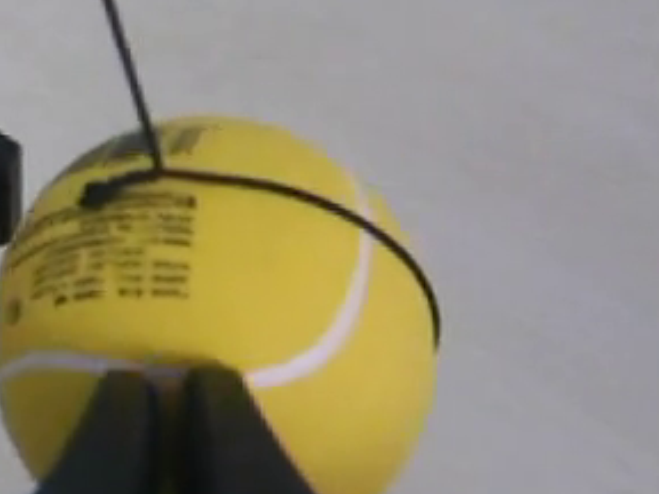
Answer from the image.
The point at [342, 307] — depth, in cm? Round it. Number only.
12
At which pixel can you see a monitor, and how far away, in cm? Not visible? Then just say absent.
absent
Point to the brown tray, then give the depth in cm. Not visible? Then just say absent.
absent
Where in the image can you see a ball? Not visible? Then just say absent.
[213, 321]
